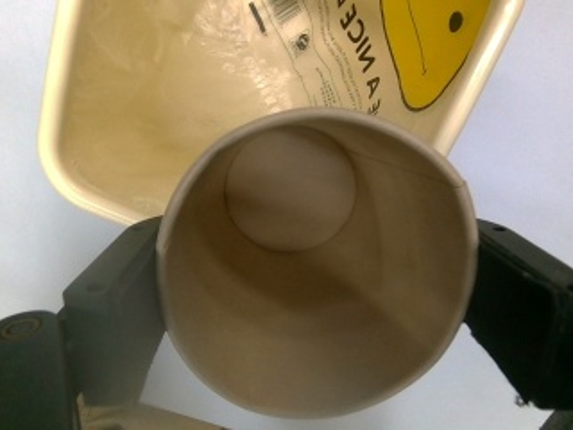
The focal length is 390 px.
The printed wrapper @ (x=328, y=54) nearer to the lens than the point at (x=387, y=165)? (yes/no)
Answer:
No
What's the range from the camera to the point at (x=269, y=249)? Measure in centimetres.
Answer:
16.0cm from the camera.
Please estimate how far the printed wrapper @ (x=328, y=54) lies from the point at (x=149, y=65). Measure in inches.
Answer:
Close to 4.6in.
